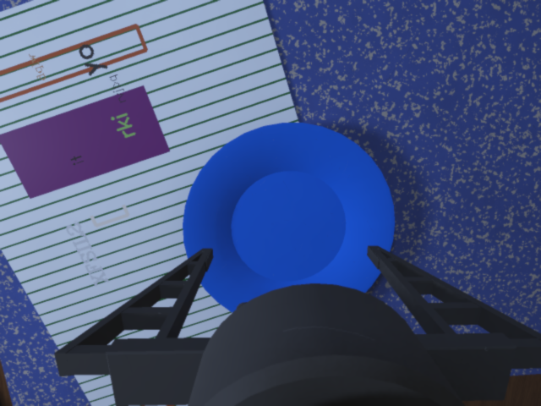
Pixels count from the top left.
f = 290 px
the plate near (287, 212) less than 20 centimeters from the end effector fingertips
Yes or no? Yes
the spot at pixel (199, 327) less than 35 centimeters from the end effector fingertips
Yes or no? Yes
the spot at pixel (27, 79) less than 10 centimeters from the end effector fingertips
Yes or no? No
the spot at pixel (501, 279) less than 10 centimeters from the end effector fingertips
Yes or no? No
